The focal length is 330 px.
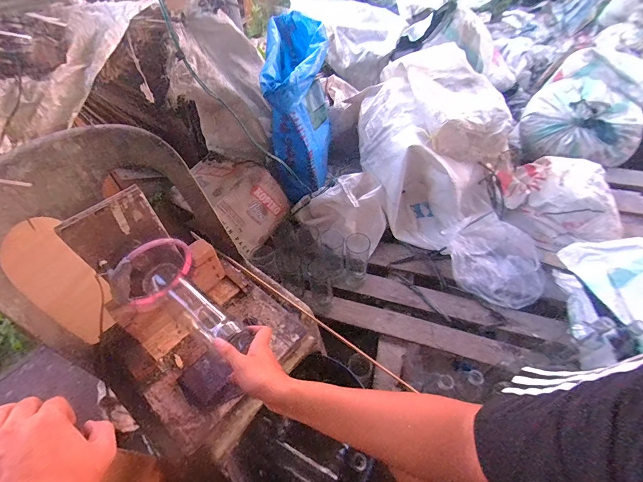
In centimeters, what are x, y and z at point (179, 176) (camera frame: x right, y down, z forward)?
(-29.4, -13.4, 67.6)

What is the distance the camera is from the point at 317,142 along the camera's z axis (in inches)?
45.26

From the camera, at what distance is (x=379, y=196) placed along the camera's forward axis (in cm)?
117.4

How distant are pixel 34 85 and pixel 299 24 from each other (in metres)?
0.82

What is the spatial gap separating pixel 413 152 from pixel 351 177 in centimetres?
22.4

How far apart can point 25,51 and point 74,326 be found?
0.68 m

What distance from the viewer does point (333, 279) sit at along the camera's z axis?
1.05m

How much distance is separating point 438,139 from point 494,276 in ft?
1.57

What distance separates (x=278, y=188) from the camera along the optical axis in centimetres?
113.7

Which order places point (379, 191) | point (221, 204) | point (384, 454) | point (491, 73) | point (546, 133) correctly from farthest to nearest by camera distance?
1. point (491, 73)
2. point (546, 133)
3. point (379, 191)
4. point (221, 204)
5. point (384, 454)

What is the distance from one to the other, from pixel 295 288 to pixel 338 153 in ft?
2.37

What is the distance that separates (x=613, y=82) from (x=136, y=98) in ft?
5.83

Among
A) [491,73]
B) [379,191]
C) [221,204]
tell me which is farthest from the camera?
[491,73]

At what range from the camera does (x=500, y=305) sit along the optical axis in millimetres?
1010

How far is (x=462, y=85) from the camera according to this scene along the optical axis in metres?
1.18

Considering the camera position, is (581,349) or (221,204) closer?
(581,349)

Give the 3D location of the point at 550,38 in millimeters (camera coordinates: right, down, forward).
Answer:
(1439, -1275, 2058)

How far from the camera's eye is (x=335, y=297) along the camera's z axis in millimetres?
1047

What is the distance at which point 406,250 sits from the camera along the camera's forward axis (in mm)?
1164

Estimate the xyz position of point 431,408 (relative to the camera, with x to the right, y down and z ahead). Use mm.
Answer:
(138, 211, 411)

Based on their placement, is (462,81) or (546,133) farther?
(546,133)

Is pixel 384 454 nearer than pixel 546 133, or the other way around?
pixel 384 454

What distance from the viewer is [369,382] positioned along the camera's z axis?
906 mm
